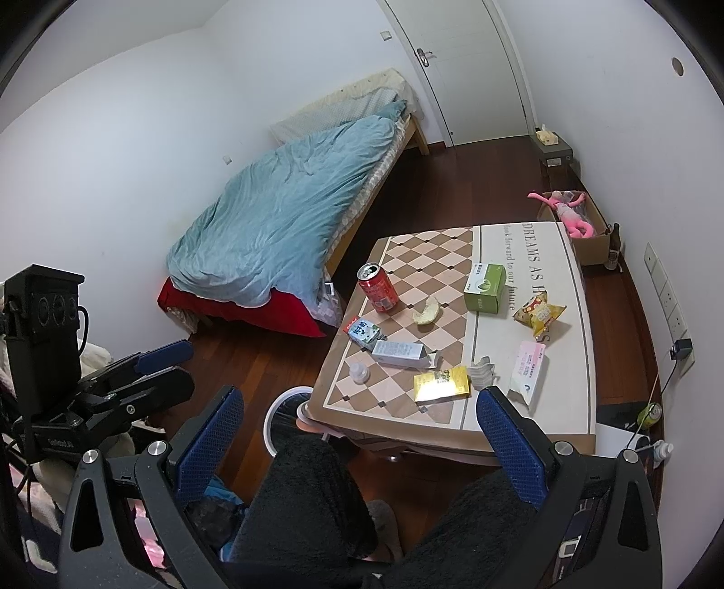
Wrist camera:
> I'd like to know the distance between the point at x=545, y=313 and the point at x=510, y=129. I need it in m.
Approx. 2.479 m.
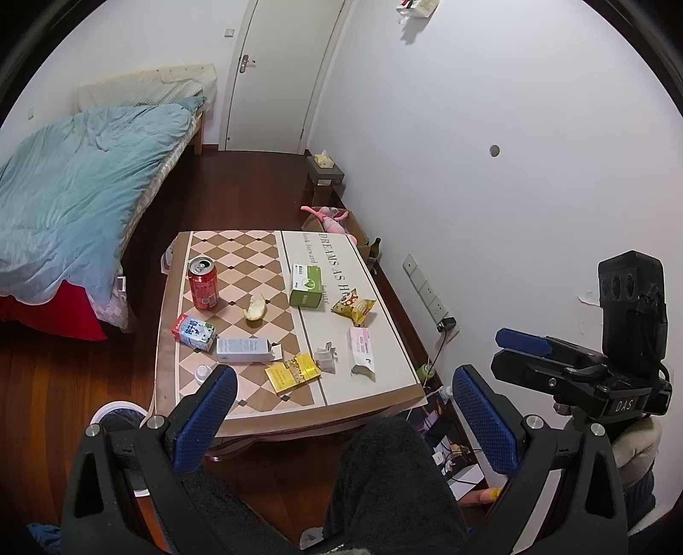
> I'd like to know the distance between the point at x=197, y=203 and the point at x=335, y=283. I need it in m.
Approx. 1.374 m.
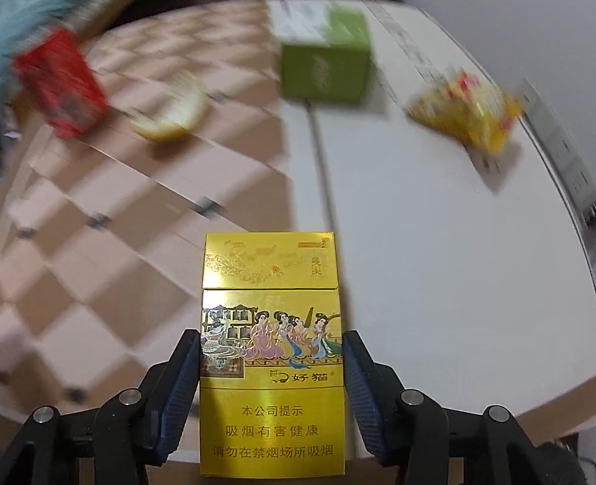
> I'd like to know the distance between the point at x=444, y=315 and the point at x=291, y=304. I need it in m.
Approx. 0.098 m.
